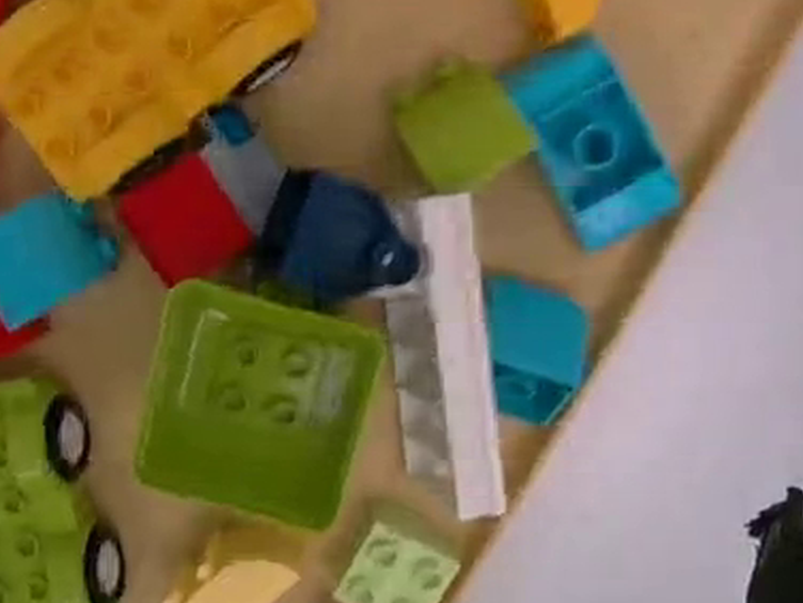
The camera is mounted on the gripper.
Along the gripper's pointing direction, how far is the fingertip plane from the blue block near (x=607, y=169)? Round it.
About 17 cm along the axis.
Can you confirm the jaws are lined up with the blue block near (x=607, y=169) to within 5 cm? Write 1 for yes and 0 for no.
0
